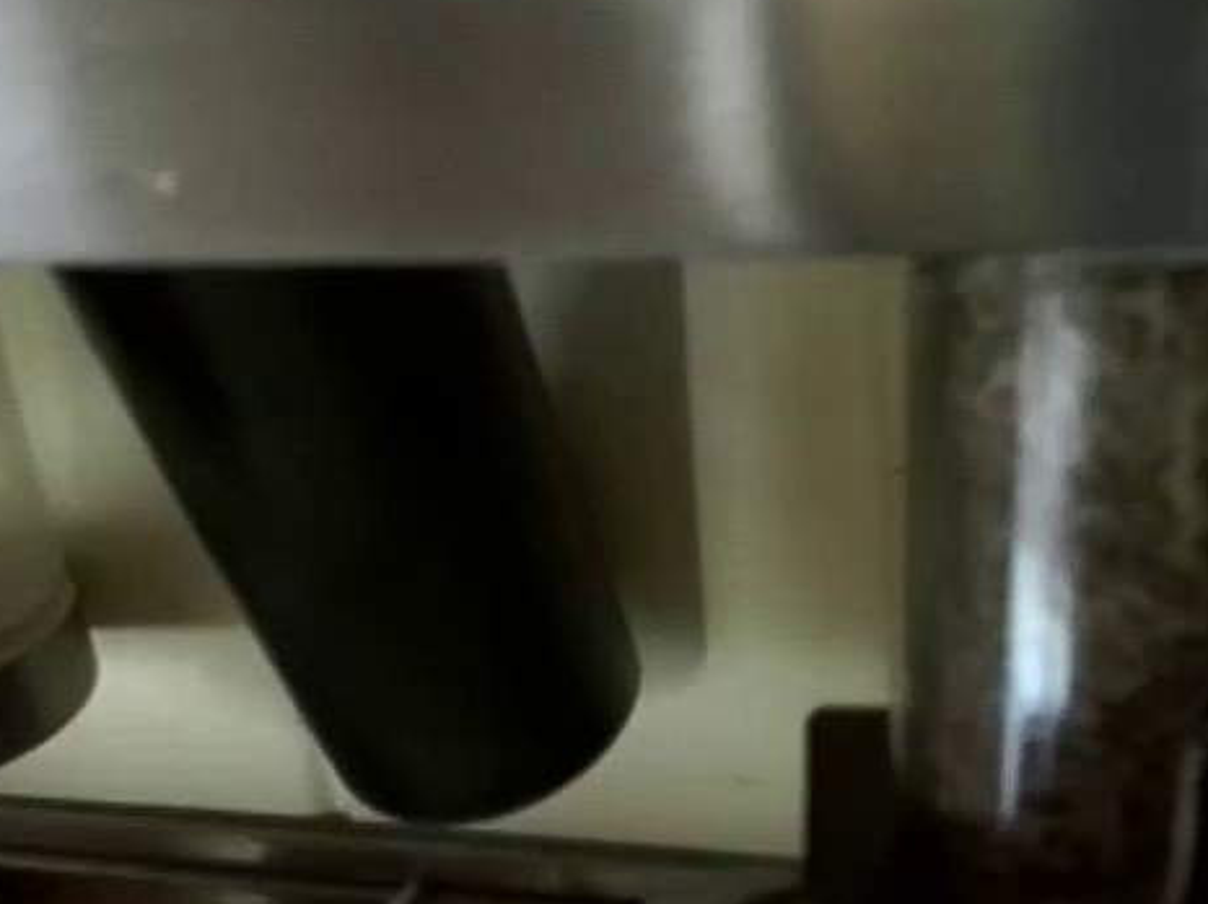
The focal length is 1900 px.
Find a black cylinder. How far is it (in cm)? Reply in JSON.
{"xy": [338, 400], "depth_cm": 17.6}
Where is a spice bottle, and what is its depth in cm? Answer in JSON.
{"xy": [1191, 723], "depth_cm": 13.4}
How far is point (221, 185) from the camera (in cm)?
12.5
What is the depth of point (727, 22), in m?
0.110
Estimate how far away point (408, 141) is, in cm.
11.9
